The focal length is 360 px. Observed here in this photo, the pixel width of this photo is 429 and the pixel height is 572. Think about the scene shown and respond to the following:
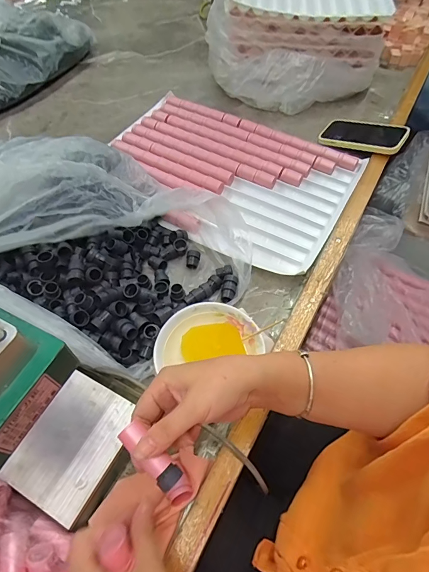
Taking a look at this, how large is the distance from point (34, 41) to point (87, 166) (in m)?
0.62

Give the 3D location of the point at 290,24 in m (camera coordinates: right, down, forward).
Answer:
(0.147, -0.505, 0.694)

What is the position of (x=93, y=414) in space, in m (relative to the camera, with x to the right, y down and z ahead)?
(-0.129, 0.137, 0.382)

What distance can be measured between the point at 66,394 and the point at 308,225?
1.399ft

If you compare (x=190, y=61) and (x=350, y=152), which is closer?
(x=350, y=152)

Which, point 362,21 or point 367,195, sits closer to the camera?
point 367,195

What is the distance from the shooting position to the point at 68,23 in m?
0.89

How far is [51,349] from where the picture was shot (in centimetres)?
23.7

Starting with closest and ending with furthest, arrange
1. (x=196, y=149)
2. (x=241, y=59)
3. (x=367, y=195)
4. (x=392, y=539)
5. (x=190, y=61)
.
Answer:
(x=392, y=539), (x=367, y=195), (x=196, y=149), (x=241, y=59), (x=190, y=61)

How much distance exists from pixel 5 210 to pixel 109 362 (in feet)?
0.72

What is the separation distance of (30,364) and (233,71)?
732 millimetres

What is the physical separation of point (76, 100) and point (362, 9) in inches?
24.82

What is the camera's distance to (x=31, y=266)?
0.49 meters

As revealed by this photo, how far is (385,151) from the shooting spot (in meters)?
0.64

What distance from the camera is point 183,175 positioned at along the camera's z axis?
62.7 centimetres

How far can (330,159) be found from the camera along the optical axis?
648mm

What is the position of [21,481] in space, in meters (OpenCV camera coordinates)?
(-0.188, 0.190, 0.349)

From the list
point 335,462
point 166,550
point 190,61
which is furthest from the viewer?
point 190,61

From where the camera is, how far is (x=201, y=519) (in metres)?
0.35

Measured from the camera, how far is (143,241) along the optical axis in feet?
1.78

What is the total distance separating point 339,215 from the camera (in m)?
0.58

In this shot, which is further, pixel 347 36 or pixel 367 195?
pixel 347 36

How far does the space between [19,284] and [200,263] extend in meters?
0.26
